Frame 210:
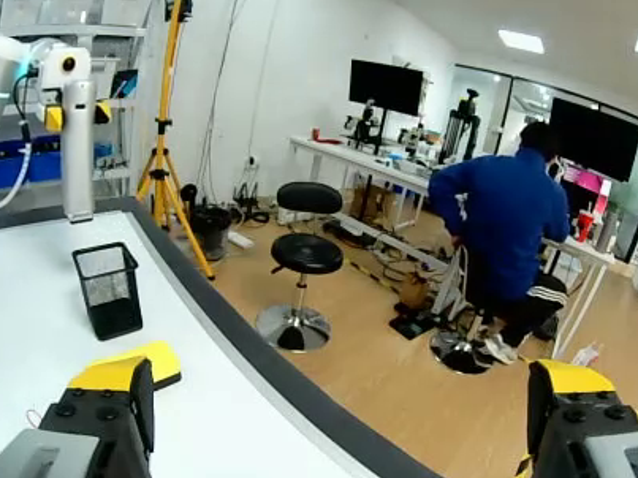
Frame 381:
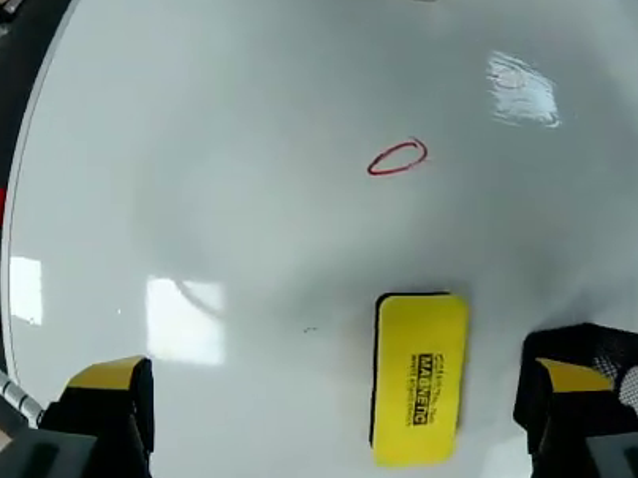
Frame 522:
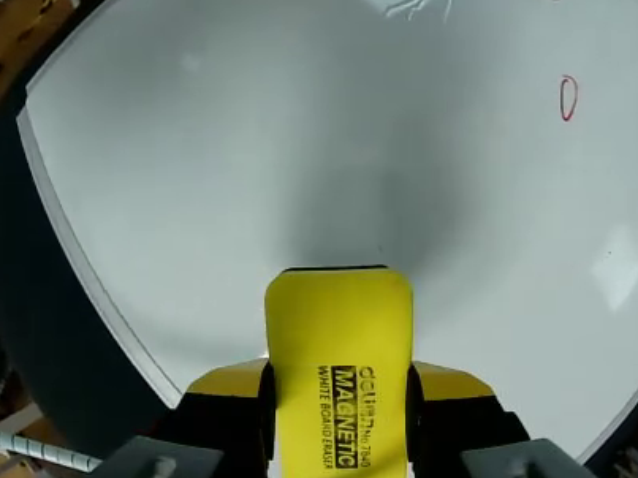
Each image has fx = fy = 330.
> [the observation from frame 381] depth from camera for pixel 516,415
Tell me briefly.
Pixel 516,415 has a depth from the camera of 18.4 cm.
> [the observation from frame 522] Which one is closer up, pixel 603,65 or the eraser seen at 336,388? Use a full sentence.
When pixel 603,65 and the eraser seen at 336,388 are compared by distance to the camera, the closer is the eraser seen at 336,388.
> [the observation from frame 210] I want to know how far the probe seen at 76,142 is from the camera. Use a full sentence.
From the lens, the probe seen at 76,142 is about 32.8 cm away.
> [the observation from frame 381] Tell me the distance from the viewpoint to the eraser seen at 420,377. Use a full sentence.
Along the camera's viewing axis, the eraser seen at 420,377 is 16.9 cm out.
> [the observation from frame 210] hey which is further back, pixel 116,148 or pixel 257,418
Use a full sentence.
Checking pixel 116,148 against pixel 257,418, the farther from the camera turns out to be pixel 116,148.
